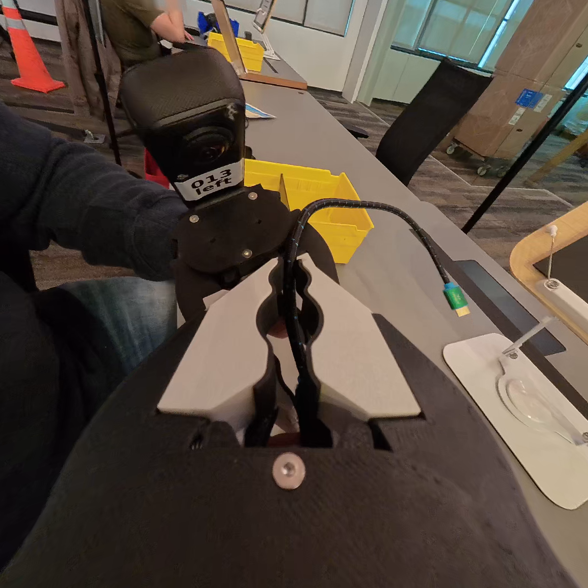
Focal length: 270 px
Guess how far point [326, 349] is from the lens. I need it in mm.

81 mm

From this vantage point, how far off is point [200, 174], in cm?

13.5 cm

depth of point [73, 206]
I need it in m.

0.261 m

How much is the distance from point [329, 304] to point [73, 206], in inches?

11.8 in

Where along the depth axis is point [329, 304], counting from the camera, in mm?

99 mm

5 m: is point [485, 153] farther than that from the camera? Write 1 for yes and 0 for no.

0

